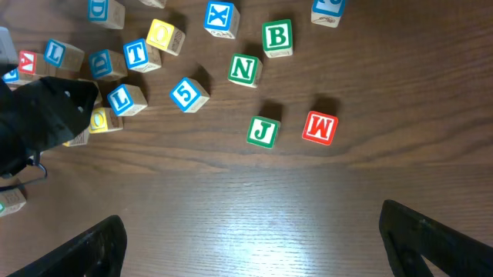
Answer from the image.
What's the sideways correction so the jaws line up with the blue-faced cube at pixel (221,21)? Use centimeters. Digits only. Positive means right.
-2.6
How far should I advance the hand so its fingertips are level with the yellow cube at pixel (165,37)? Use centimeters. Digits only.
23.8
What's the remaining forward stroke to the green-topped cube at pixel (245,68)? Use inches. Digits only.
8.1
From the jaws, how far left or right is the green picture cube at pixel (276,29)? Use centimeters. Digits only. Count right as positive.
+3.2
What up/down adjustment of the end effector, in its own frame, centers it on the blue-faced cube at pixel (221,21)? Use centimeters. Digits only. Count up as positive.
+7.3
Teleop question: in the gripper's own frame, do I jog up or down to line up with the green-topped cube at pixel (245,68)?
up
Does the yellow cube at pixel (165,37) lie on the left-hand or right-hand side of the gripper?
left
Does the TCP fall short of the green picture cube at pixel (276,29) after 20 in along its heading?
No.
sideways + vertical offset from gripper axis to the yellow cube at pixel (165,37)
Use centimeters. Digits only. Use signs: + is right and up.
-9.3, +5.7
